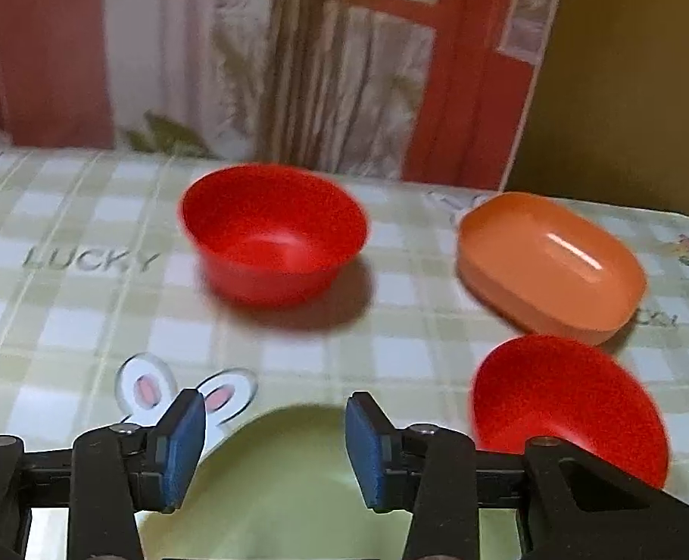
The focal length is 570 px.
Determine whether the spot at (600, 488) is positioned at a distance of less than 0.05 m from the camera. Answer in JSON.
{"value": false}
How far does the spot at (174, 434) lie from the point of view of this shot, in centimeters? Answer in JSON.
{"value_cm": 9.9}
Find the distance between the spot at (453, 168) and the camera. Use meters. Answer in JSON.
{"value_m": 0.531}
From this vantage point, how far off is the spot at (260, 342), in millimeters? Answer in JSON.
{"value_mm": 320}
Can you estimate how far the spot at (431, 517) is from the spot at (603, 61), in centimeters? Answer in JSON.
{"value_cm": 51.5}
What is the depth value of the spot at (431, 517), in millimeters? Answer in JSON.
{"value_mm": 73}
